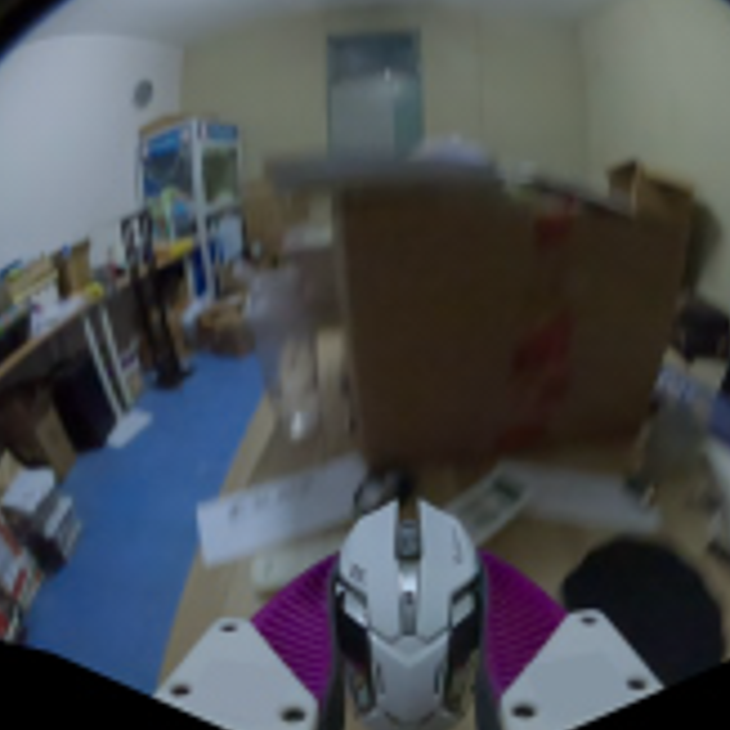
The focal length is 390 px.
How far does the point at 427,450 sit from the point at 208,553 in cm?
27.7

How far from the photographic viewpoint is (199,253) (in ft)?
9.265

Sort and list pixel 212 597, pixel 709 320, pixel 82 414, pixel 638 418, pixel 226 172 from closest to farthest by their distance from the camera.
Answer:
pixel 212 597 → pixel 638 418 → pixel 709 320 → pixel 82 414 → pixel 226 172

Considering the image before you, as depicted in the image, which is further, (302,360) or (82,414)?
(82,414)

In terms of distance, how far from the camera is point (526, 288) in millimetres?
356

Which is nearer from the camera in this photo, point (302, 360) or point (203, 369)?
point (302, 360)

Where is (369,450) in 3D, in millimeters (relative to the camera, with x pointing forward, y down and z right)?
(440, 96, 4)

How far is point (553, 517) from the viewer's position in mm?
367

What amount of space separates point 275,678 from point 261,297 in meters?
0.424

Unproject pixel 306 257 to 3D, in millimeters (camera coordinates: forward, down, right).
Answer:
(821, -234, -127)

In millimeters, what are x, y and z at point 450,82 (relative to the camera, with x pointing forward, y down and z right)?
(2894, -2703, 707)

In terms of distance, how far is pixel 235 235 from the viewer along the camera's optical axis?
2.947 metres

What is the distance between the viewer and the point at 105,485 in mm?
1465

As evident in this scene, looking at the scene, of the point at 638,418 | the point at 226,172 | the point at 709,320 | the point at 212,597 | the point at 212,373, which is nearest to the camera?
the point at 212,597

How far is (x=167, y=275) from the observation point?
2570 mm

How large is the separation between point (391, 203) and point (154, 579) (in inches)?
52.06

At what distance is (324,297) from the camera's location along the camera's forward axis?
0.879m

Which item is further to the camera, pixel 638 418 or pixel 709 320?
pixel 709 320

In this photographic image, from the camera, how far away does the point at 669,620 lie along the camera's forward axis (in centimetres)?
21.5

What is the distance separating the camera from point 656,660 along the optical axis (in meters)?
0.184

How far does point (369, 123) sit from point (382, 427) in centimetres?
354.6

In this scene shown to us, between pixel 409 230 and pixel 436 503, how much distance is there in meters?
0.284

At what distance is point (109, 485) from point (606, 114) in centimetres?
440.1
